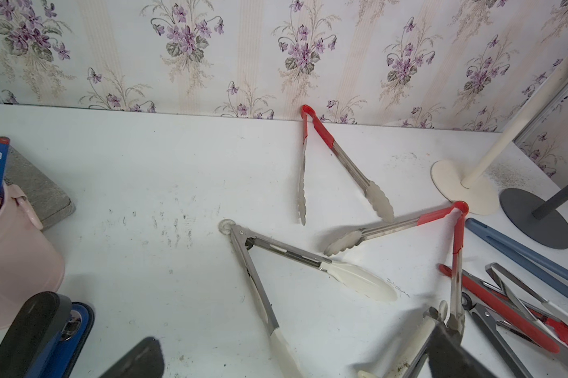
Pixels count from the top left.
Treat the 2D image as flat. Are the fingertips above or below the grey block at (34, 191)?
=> Below
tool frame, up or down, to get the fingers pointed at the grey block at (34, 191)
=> Down
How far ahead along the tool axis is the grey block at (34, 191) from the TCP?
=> 22.7 centimeters
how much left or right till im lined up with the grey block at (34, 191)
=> Left 30.9 centimeters
